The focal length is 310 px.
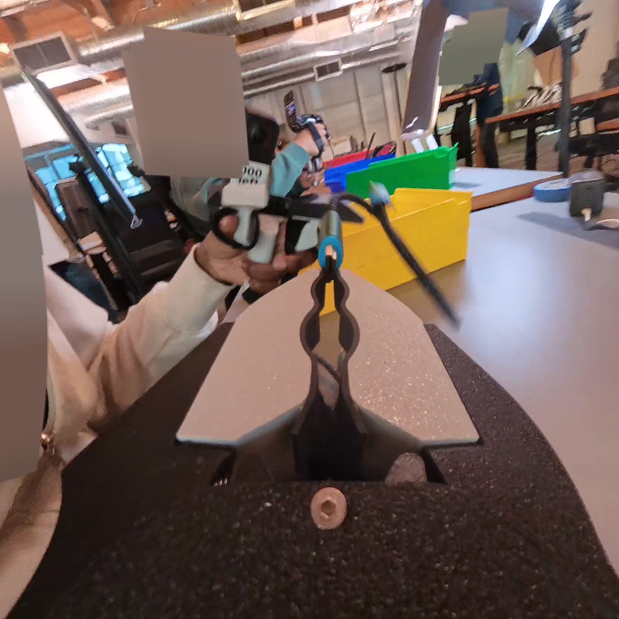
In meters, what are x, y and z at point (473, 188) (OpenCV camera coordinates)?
(0.419, -0.309, 0.742)

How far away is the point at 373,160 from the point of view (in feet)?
4.34

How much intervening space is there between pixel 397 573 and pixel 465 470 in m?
0.02

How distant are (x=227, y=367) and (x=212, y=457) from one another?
0.02 metres

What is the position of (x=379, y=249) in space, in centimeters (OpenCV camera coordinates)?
(9.8, -8.4, 41.4)

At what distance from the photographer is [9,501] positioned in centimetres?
22.5

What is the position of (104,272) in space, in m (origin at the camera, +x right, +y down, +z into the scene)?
(-1.460, -0.283, 2.374)

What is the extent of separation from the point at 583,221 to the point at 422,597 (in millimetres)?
642

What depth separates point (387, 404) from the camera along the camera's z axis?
72 mm

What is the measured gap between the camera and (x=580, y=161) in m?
3.04

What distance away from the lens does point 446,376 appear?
78 millimetres

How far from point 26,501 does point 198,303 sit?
199mm

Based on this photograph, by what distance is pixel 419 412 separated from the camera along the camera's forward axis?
70 millimetres

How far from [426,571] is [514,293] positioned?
38.9 centimetres

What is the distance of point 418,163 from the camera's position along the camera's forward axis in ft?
2.46

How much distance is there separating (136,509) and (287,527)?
2.7 centimetres

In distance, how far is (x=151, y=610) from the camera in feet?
0.14

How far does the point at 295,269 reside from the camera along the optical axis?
0.32 metres
